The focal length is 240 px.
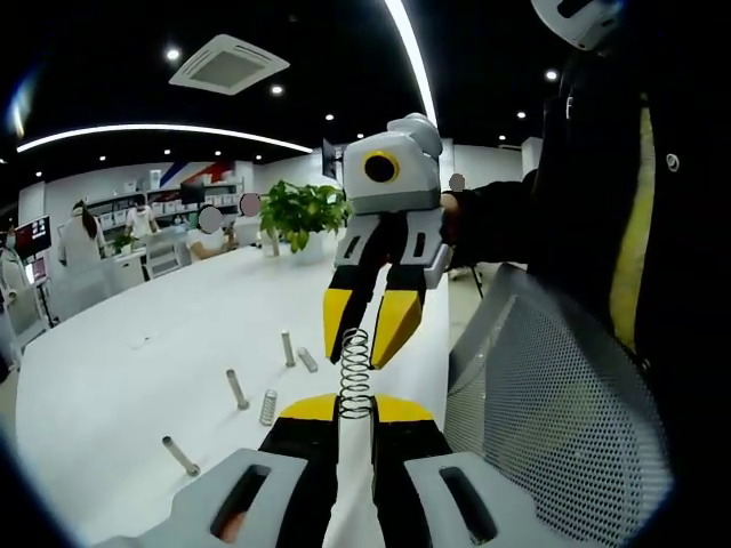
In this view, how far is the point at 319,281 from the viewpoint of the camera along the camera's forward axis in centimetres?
73.7

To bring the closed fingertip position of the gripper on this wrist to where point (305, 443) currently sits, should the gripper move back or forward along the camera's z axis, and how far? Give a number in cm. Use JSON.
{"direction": "back", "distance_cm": 5.2}

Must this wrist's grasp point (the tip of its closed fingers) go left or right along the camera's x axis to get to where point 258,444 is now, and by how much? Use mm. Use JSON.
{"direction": "left", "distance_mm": 114}

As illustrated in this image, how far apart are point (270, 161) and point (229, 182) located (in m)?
1.309

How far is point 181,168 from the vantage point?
4296mm

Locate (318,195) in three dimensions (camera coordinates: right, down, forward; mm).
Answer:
(-150, -319, 827)

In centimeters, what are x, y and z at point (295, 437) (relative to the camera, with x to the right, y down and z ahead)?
(-2.1, 5.1, 6.6)

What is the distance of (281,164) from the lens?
5.901 metres

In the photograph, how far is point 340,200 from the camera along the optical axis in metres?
0.888

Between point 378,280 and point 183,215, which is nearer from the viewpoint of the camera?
point 378,280

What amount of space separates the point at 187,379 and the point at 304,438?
0.352m

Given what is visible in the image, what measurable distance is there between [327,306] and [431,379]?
8.93 inches

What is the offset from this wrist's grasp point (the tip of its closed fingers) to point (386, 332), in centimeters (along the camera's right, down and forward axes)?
(1.2, -3.0, 2.0)

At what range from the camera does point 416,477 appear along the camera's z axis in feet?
0.152

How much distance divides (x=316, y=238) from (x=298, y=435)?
0.896 m

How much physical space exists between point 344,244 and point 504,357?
0.228 metres

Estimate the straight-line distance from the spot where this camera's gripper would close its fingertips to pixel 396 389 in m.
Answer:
0.202

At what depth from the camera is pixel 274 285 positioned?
70.4cm

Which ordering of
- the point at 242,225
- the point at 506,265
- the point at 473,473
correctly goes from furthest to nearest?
1. the point at 242,225
2. the point at 506,265
3. the point at 473,473

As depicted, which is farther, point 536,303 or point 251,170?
point 251,170

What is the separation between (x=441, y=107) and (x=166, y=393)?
4.830 metres

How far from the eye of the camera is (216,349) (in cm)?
37.4

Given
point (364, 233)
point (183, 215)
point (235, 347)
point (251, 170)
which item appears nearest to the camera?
point (364, 233)

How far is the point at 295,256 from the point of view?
0.930m

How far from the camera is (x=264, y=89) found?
2520 millimetres

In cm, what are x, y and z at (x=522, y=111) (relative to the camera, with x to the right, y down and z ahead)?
(278.2, -294.2, 257.9)

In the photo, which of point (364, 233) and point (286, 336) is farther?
point (286, 336)
